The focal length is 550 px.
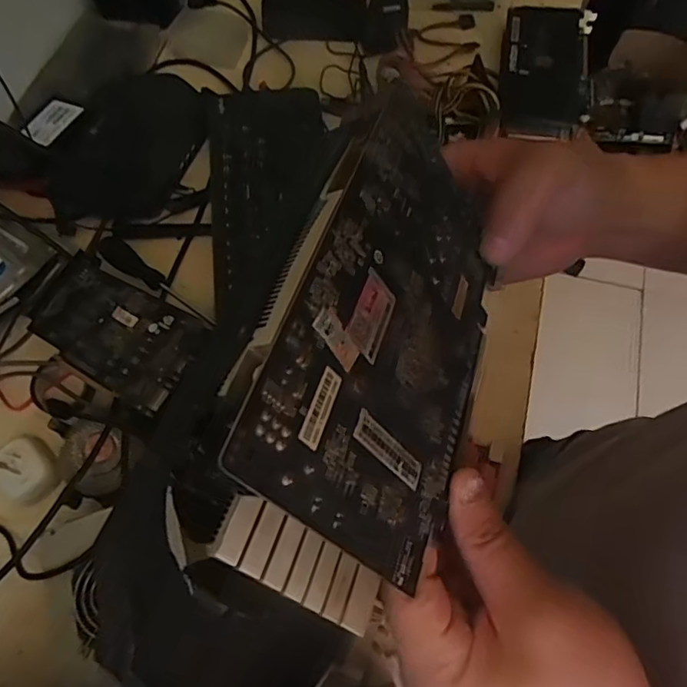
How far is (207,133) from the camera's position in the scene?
0.67 meters

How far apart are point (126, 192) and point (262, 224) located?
17.7 cm

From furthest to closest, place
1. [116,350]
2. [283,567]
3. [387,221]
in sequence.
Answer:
1. [116,350]
2. [387,221]
3. [283,567]

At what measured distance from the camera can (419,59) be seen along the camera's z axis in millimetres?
721

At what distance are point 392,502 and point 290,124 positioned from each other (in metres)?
0.58

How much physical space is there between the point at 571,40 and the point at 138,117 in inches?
22.31

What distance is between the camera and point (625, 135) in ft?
4.09

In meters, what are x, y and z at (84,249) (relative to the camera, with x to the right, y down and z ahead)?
(-0.304, -0.110, 0.644)

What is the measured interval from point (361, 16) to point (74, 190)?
0.45 m

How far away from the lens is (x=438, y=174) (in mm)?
235

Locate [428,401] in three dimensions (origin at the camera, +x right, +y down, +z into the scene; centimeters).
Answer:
(3.2, 2.2, 21.0)

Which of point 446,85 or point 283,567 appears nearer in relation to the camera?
point 283,567

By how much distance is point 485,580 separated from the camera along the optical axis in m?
0.20

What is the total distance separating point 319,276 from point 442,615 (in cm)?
12.2

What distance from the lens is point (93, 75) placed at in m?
0.68

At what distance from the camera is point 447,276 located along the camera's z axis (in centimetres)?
23.5

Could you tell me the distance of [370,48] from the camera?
743 millimetres

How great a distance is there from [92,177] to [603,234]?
0.57m

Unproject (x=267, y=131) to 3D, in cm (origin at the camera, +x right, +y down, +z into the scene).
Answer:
(-9.1, -25.4, 65.8)

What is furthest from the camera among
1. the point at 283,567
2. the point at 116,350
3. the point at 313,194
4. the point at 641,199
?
the point at 313,194

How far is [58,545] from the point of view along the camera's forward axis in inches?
18.68

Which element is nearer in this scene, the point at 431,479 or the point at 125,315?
the point at 431,479

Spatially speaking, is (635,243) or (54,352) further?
(54,352)
